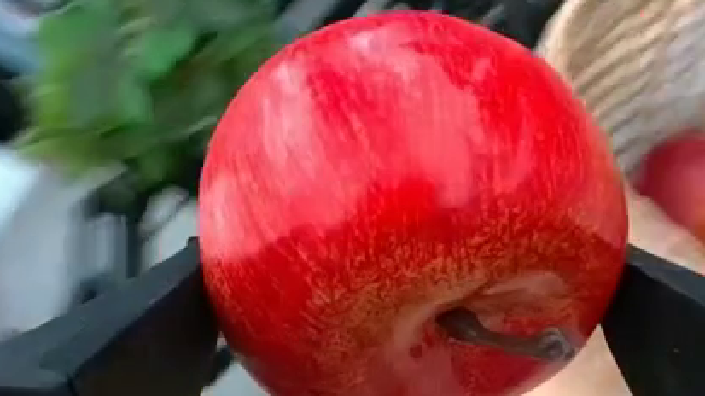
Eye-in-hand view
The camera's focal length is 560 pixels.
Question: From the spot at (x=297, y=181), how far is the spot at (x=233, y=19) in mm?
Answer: 301 millimeters

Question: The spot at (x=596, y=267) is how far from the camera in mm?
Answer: 88 millimeters

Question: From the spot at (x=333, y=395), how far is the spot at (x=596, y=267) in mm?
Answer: 47 millimeters

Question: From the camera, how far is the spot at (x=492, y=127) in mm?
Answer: 77 millimeters

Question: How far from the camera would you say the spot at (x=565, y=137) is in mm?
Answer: 82 millimeters

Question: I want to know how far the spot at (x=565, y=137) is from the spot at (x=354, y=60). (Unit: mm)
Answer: 34 millimeters

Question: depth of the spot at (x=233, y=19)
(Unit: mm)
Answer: 349 millimeters

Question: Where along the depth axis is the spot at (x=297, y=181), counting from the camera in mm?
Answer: 78 millimeters

